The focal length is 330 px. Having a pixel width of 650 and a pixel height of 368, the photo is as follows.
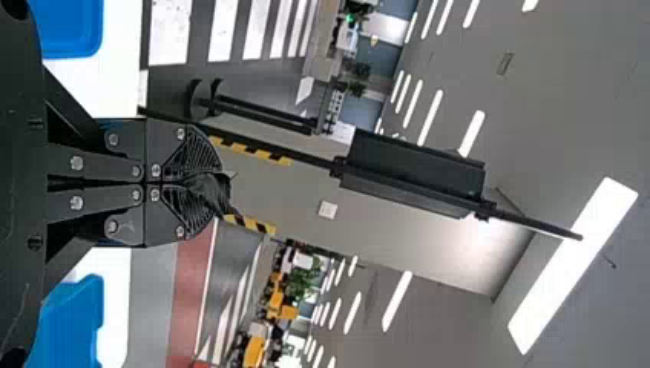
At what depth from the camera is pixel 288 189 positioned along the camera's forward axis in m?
2.498

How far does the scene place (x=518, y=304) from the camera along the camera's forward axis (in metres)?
2.380

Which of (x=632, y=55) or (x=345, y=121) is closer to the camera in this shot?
(x=632, y=55)

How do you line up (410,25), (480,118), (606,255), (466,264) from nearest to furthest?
(606,255), (466,264), (480,118), (410,25)

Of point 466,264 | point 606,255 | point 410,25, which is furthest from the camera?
point 410,25

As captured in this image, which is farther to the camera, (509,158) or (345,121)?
(345,121)

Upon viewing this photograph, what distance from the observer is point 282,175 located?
96.82 inches

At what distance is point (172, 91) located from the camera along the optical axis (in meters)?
2.075

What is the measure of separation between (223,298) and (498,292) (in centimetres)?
394.8

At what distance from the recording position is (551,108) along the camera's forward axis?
2696mm

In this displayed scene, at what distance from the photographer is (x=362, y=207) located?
8.155ft

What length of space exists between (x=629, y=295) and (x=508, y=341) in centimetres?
98.3

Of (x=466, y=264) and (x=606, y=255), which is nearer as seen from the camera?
(x=606, y=255)

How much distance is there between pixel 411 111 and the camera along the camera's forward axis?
8.123 meters

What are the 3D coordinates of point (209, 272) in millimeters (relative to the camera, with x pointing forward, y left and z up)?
(4124, 1451, -1125)

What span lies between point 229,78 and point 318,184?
1319mm

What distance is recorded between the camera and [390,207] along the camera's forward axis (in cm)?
246.1

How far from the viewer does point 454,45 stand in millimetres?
6129

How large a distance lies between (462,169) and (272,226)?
5.008 ft

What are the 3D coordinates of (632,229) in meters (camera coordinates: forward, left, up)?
(1.697, -1.584, -0.244)

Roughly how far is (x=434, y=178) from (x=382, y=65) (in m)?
10.953

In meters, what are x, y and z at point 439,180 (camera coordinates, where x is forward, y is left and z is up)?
(1.686, -0.578, 0.010)

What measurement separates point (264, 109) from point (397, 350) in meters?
3.691
